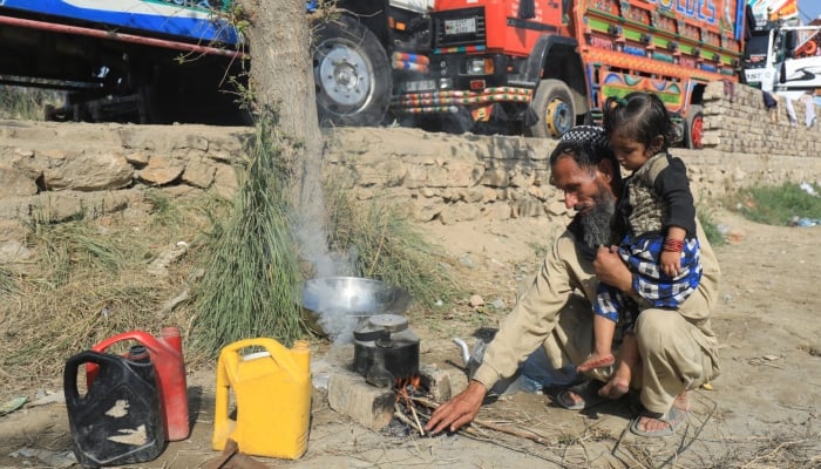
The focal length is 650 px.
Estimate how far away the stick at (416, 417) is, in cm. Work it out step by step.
Edge pixels: (409, 398), (423, 435)
Real size ≈ 14.2 cm
Size in pixels = √((423 − 409)² + (435 − 398)²) = 40 px
Distance = focal length × real size ÷ size in pixels = 650 × 14.2 ÷ 40 = 230.8 cm
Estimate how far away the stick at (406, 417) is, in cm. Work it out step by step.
Edge pixels: (394, 407), (423, 431)
Real size ≈ 14.3 cm
Size in pixels = √((423 − 394)² + (431 − 407)²) = 38 px
Distance = focal length × real size ÷ size in pixels = 650 × 14.3 ÷ 38 = 244.6 cm
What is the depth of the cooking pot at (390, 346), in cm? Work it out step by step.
Edge pixels: (387, 313), (387, 388)
Real size ≈ 28.9 cm
Size in pixels = 388 − 313 = 75 px
Distance = focal length × real size ÷ size in pixels = 650 × 28.9 ÷ 75 = 250.5 cm
